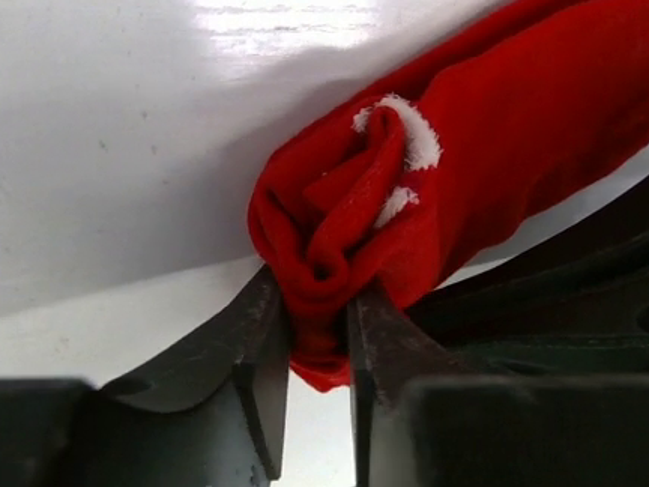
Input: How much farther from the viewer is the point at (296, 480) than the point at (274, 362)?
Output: about 14.1 centimetres
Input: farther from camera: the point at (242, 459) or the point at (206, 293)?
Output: the point at (206, 293)
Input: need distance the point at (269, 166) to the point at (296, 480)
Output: about 15.9 centimetres
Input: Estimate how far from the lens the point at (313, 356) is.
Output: about 14.1 centimetres
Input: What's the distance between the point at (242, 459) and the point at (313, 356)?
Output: about 6.7 centimetres
